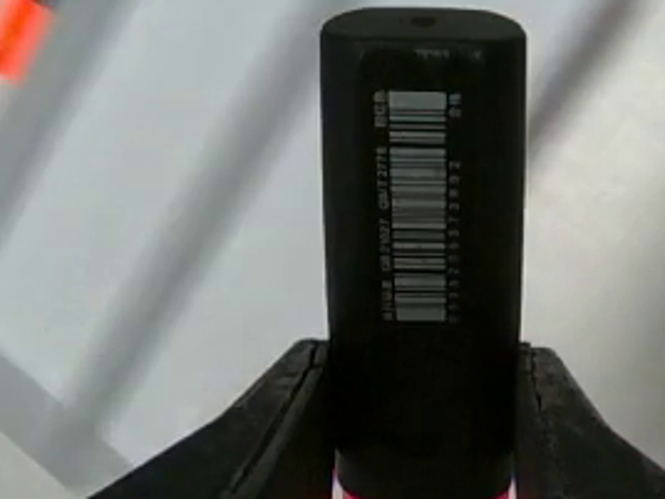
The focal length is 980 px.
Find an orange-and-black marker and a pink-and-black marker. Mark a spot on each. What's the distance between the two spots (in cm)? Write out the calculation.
Orange-and-black marker: at (16, 31), depth ≈ 36.4 cm
Pink-and-black marker: at (423, 85), depth ≈ 11.0 cm
Offset across the image ≈ 17.6 cm
Depth offset = 36.4 − 11.0 = 25.4 cm
Total distance = √(offset across the image² + depth offset²) = √(17.6² + 25.4²) = 30.9 cm
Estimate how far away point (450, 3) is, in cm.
33.0
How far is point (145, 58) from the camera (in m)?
0.36
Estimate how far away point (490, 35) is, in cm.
11.1
